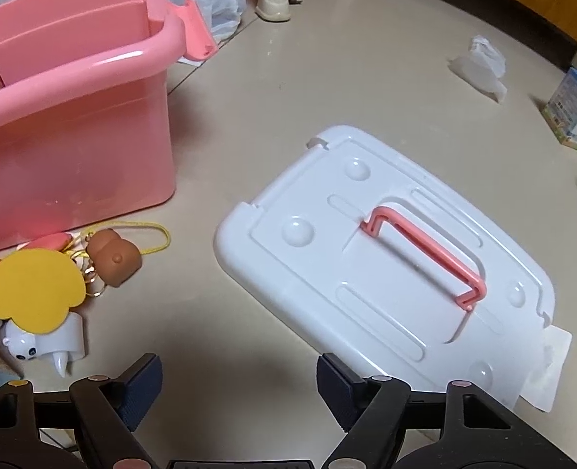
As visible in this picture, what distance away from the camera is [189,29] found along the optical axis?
23.2 cm

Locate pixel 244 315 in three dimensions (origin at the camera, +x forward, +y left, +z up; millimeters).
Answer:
(256, 31, -57)

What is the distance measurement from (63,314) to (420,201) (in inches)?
11.53

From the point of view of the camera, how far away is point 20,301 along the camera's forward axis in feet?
0.569

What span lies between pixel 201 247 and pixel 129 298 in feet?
0.224

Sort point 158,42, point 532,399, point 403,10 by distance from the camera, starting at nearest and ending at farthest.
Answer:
point 158,42
point 532,399
point 403,10

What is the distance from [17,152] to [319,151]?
0.242 metres

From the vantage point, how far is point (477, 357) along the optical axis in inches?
9.46

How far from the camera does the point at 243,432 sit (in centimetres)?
21.3

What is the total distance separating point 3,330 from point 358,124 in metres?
0.390

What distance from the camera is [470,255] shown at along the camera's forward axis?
0.288 metres

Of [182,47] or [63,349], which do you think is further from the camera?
[63,349]

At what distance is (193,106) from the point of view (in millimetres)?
363

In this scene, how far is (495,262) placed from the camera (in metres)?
0.286

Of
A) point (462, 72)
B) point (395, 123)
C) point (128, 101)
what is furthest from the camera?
point (462, 72)

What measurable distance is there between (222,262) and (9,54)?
28.7cm

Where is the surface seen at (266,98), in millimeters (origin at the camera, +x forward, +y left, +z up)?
(383, 21, 149)

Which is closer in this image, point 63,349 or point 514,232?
point 63,349

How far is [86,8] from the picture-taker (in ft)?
0.801

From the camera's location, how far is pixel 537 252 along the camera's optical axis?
32.9 centimetres

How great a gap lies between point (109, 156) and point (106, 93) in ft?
0.185

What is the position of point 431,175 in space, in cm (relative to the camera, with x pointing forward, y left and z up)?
(32.5, -13.5, 5.8)

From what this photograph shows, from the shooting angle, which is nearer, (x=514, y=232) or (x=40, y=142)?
(x=40, y=142)
